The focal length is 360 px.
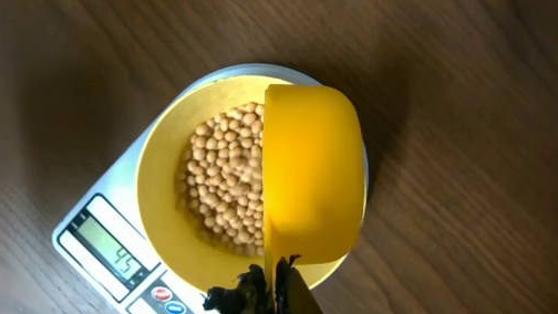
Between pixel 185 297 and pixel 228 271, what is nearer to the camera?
pixel 228 271

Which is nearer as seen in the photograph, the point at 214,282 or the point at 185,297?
the point at 214,282

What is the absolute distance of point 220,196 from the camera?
215 mm

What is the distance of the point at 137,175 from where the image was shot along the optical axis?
0.182 metres

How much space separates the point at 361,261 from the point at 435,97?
131 mm

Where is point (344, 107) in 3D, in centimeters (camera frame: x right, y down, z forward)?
(2.1, -1.6, 11.9)

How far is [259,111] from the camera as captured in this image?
0.212m

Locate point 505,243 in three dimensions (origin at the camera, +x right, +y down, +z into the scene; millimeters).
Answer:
(168, 65, 272)

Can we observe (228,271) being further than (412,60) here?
No

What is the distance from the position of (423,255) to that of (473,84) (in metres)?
0.130

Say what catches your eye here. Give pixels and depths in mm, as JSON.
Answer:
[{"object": "yellow scoop", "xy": [313, 166], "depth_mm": 110}]

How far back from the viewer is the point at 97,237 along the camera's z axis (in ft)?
0.820

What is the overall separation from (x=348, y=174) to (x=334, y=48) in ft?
0.559

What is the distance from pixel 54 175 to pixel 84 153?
0.030 metres

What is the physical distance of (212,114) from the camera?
209 millimetres

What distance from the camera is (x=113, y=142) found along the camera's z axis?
10.39 inches

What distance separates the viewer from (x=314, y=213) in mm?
109

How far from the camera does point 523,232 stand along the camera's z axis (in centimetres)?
27.1
